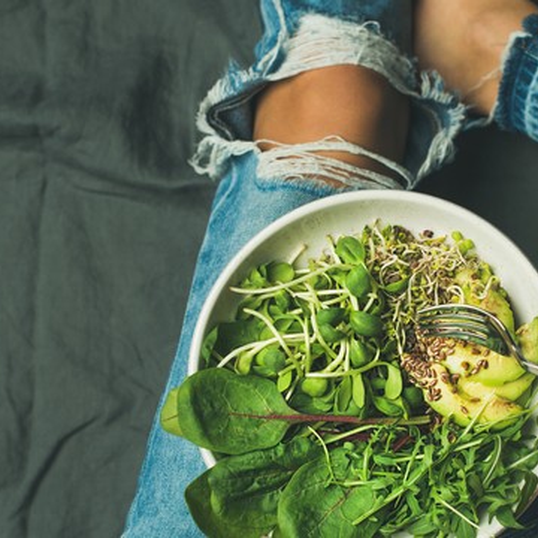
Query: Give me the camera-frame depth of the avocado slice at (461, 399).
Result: It's 569 millimeters away.
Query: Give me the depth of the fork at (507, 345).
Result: It's 574 millimeters away.
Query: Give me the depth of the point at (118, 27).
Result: It's 825 millimeters away.
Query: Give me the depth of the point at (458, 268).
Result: It's 600 millimeters away.
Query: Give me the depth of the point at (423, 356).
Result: It's 581 millimeters away.
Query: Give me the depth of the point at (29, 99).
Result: It's 810 millimeters away.
